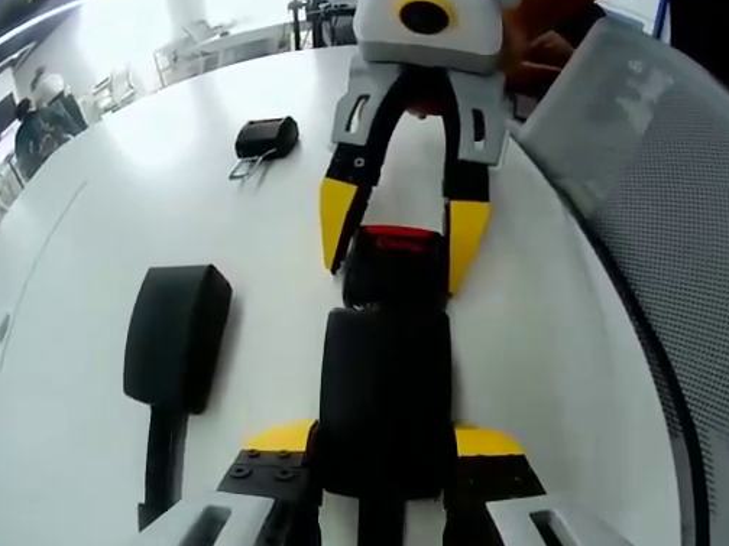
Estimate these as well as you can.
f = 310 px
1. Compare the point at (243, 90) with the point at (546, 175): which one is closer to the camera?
the point at (546, 175)
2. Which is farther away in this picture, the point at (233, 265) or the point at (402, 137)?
the point at (402, 137)
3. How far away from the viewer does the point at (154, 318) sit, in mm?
123 mm
